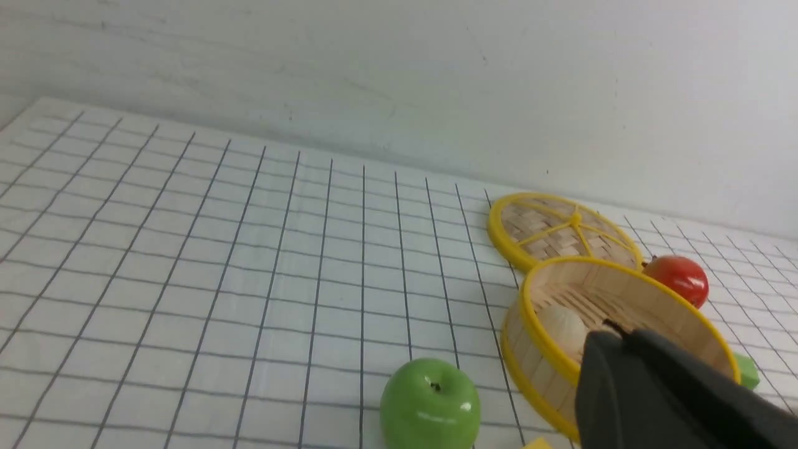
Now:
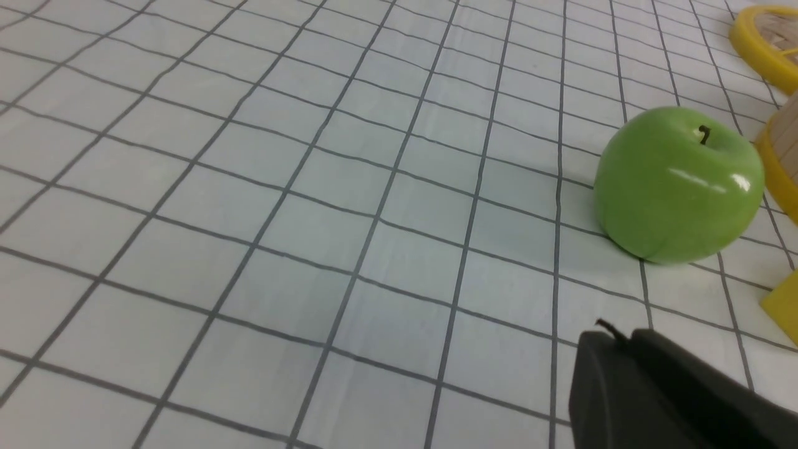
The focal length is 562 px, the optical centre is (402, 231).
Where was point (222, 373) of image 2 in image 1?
out of view
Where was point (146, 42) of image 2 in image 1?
[22, 365]
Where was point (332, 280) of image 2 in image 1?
out of view
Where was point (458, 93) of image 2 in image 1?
[283, 344]
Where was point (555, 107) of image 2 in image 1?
[357, 337]
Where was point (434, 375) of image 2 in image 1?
out of view
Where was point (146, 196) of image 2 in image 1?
out of view
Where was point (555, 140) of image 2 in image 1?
[358, 369]
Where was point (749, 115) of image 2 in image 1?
[497, 304]
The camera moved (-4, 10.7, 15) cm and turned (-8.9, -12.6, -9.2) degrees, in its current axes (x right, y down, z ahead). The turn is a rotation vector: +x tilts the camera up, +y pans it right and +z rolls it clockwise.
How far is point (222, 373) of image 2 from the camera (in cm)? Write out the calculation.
In image 1: out of view, so can't triangulate
Estimated depth ~ 21.5 cm
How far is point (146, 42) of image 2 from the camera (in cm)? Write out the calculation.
In image 1: (22, 365)
Lens distortion: small
With the camera's turn undone = (22, 365) rotated by (8.9, 12.6, 9.2) degrees = (178, 221)
Disparity in y = 221 - 42 = 179 px
Pixels from centre = 221 - 231 = -10 px
Depth = (focal length * move down - pixels from centre * move ahead) / disparity = (562 * 10.7 - (-10) * 15) / 179 = (6013.4 - (-150)) / 179 = 6163.4 / 179 = 34.4 cm
